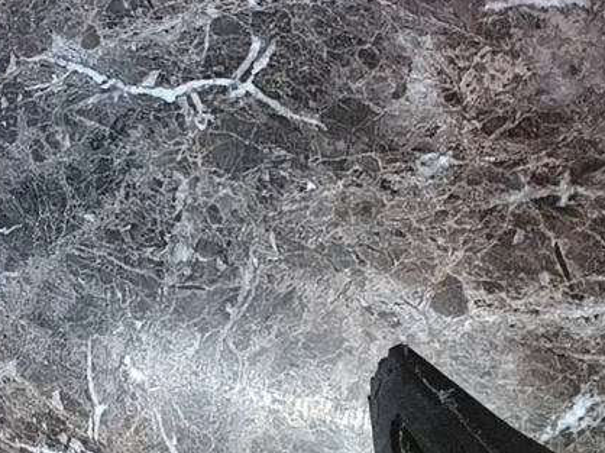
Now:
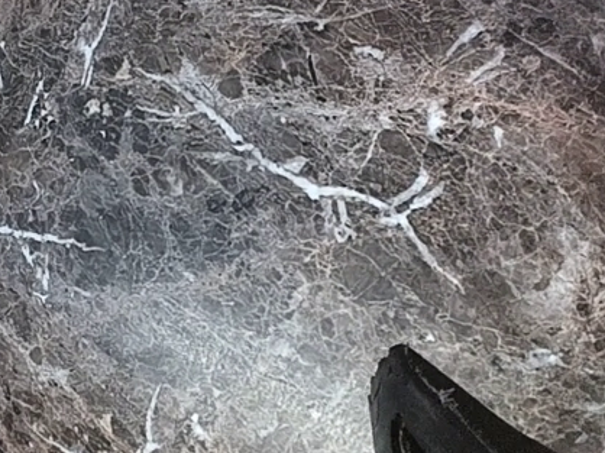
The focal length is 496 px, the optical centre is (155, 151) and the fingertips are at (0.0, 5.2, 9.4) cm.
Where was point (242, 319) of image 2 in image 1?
[140, 238]
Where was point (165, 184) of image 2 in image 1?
[56, 143]
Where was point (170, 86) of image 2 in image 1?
[46, 60]
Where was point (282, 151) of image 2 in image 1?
[138, 73]
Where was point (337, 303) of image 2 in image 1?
[216, 186]
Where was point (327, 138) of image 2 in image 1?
[170, 46]
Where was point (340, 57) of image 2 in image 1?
out of view
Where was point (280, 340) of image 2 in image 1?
[177, 246]
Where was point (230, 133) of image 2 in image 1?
[96, 77]
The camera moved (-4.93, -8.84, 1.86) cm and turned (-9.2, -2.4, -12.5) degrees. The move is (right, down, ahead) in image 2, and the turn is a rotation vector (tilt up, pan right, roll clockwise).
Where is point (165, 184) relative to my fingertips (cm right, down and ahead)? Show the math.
In image 1: (56, 143)
Lens distortion: small
Corrected for the turn = (56, 143) rotated by (9.2, 2.4, 12.5) degrees = (89, 44)
Disparity in y = 44 - 184 = -140 px
Pixels from centre = 44 - 151 = -107 px
Depth = (focal length * move down - pixels from centre * move ahead) / disparity = (496 * (-8.84) - (-107) * 1.86) / (-140) = (-4384.64 - (-199.02)) / (-140) = -4185.62 / (-140) = 29.9 cm
Right of the camera = (x - centre x) * depth / focal length = (165 - 155) * 29.9 / 496 = 0.6 cm
Down from the camera = (y - centre y) * depth / focal length = (184 - 151) * 29.9 / 496 = 2.0 cm
From the fingertips = (right, down, depth) - fingertips = (0.6, 2.0, 29.9) - (0.0, 5.2, 9.4) = (0.6, -3.2, 20.5) cm
Would closing now pinch that exact spot? no
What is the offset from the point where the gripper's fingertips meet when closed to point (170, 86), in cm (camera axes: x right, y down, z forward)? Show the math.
In image 1: (46, 60)
Lens distortion: small
Corrected for the turn = (46, 60) rotated by (9.2, 2.4, 12.5) degrees = (95, -44)
Disparity in y = -44 - 86 = -130 px
Pixels from centre = -44 - 151 = -195 px
Depth = (focal length * move down - pixels from centre * move ahead) / disparity = (496 * (-8.84) - (-195) * 1.86) / (-130) = (-4384.64 - (-362.7)) / (-130) = -4021.94 / (-130) = 30.9 cm
Right of the camera = (x - centre x) * depth / focal length = (170 - 155) * 30.9 / 496 = 0.9 cm
Down from the camera = (y - centre y) * depth / focal length = (86 - 151) * 30.9 / 496 = -4.0 cm
From the fingertips = (right, down, depth) - fingertips = (0.9, -4.0, 30.9) - (0.0, 5.2, 9.4) = (0.9, -9.2, 21.5) cm
Would closing now pinch that exact spot? no
